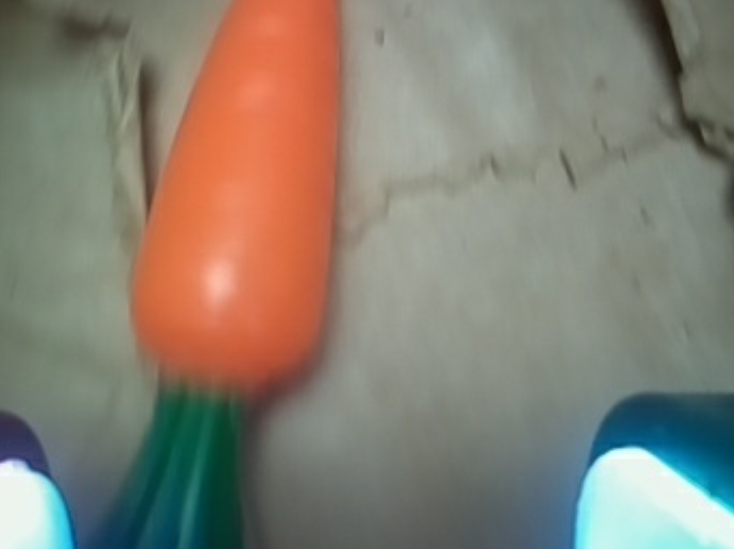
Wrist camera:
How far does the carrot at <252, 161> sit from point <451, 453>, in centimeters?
around 6.0 cm

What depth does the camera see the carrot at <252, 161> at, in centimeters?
around 10.3 cm

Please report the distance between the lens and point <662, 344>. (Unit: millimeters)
around 130 mm

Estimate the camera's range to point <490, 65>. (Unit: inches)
around 5.2 in

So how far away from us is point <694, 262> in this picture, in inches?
around 5.2 in

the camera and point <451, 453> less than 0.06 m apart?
no

